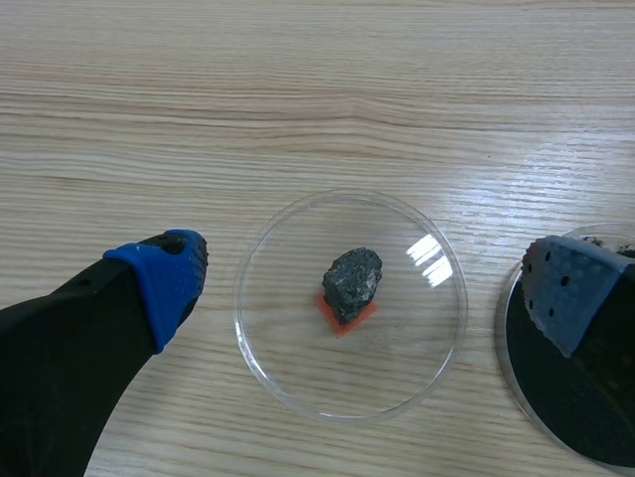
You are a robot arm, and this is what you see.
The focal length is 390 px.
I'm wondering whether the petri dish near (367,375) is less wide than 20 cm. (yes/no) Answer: Yes.
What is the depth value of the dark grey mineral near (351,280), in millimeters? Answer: Around 147 mm.
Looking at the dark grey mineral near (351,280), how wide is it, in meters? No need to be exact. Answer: I'd say 0.03 m.
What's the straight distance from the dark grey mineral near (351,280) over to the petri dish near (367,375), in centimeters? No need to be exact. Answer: Roughly 4 cm in a straight line.
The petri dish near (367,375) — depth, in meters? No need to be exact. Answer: Its depth is about 0.16 m.
